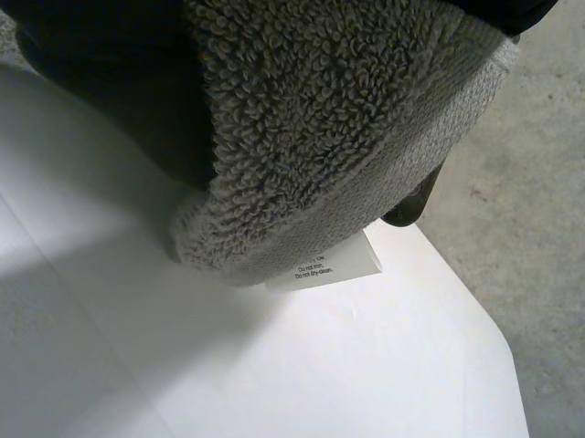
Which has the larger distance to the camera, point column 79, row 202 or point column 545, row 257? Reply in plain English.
I'd go with point column 545, row 257.
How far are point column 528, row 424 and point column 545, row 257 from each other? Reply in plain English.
It comes to 12.3in.
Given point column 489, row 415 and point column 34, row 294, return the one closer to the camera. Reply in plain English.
That would be point column 34, row 294.
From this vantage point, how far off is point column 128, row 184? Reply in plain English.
Maybe 7.7in.
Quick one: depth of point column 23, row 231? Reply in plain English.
Somewhere near 5.9in.
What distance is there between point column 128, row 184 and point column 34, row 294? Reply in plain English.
About 2.9in apart.
